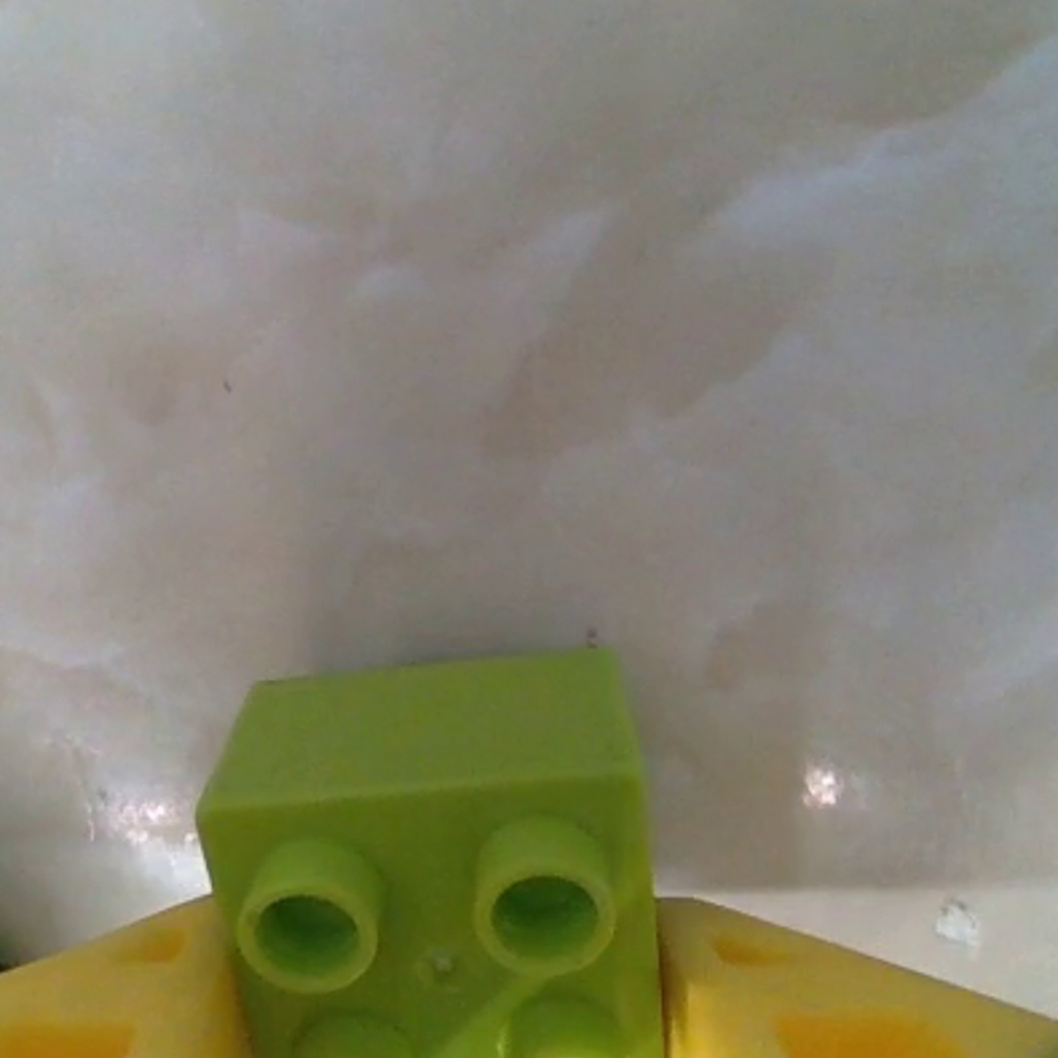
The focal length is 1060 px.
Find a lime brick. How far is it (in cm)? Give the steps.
Position in the image: (427, 837)
Edges: (233, 929), (652, 889)
Span in pixels = sqrt((652 - 233)**2 + (929 - 889)**2) = 421 px
True span ~ 3.0 cm
Depth = focal length * true span / span in pixels = 1060 * 3.0 / 421 = 7.6 cm
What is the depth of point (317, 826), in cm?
7.6
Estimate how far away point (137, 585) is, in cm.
9.6
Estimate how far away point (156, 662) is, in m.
0.098
